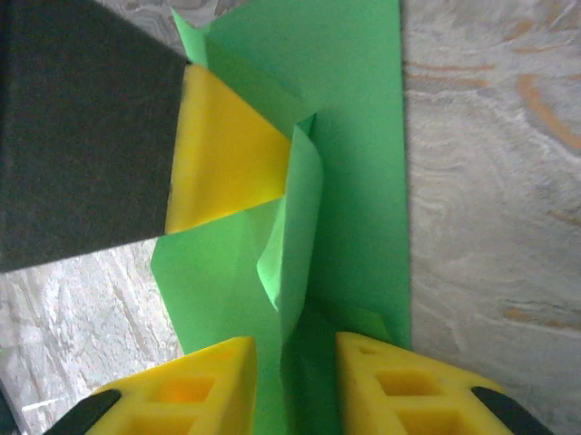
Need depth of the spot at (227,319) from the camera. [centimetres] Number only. 12.5
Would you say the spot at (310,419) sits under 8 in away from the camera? yes
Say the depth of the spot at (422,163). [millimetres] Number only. 88
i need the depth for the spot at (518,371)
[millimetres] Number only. 73
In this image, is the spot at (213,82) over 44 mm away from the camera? yes
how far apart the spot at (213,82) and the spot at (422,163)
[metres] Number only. 0.053
